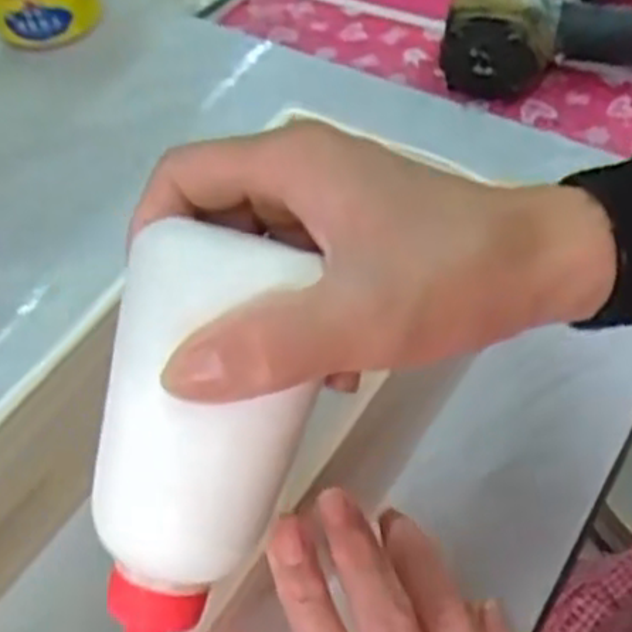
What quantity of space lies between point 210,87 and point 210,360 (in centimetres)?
41.4

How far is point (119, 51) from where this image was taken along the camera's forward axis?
0.65 meters

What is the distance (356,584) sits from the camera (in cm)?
31.5

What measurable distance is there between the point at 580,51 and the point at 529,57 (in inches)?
1.34

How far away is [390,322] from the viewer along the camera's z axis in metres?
0.24

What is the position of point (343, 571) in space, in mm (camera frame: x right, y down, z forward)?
(9, 85, 318)

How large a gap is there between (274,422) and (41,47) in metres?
0.48

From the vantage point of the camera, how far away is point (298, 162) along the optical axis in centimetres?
27.0

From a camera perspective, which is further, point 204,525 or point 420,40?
point 420,40

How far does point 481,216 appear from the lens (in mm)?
268

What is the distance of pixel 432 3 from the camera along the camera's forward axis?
2.235 feet

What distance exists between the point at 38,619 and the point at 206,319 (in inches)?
8.83

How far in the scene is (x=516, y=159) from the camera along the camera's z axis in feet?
1.90

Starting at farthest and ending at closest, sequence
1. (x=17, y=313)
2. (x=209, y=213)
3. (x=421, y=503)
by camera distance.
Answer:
(x=17, y=313) → (x=421, y=503) → (x=209, y=213)

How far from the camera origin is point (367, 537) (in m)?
0.33

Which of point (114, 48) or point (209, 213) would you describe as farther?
point (114, 48)

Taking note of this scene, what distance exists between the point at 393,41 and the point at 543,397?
0.33 meters

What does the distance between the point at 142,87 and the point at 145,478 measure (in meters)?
0.42

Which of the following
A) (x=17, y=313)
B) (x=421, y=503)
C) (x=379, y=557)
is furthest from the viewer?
(x=17, y=313)

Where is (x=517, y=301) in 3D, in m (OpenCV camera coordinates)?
(0.056, -0.004, 0.264)

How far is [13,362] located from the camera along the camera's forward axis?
0.49m

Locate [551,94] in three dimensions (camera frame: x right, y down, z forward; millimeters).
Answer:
(150, -141, 597)
